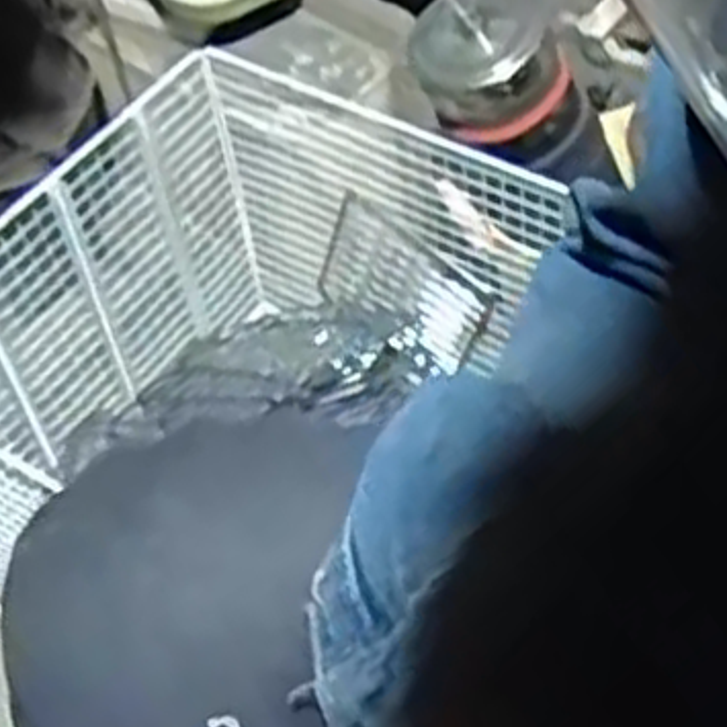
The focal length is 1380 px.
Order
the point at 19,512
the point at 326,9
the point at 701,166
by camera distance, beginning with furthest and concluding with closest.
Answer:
the point at 326,9, the point at 19,512, the point at 701,166

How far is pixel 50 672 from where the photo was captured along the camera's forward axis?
1.234 ft

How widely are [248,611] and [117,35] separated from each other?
738 millimetres

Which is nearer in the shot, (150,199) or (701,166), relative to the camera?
(701,166)

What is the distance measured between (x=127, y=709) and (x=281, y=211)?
609mm

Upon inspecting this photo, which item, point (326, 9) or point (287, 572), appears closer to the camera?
point (287, 572)

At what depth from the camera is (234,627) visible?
36.9 cm

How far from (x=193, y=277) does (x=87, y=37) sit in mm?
211

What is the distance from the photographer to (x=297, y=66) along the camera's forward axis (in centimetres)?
97.1

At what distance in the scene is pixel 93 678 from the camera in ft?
1.211

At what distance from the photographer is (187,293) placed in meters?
0.950

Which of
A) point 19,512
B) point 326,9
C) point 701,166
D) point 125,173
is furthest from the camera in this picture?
point 326,9

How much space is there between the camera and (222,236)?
0.963 metres

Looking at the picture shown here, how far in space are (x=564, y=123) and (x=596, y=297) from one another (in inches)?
17.89

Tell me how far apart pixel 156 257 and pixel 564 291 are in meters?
0.553

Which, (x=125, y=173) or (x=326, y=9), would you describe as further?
(x=326, y=9)

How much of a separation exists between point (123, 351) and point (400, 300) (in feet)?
0.612

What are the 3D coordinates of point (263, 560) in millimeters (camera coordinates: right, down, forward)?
(-27, 54, 378)

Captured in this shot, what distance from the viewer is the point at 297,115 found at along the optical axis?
92.2cm

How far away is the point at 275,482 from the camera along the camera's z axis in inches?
15.81

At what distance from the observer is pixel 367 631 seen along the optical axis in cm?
34.7

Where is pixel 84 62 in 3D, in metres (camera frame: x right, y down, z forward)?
(-0.202, -0.219, 1.013)

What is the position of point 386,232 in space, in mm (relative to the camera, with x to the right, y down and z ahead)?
(15, -85, 895)
